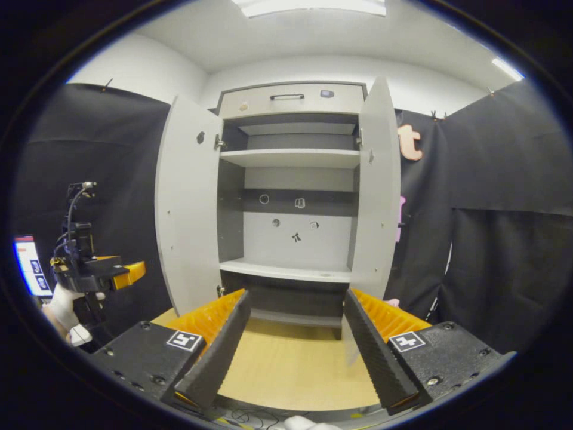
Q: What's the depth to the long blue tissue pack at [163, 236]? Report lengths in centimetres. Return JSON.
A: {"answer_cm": null}
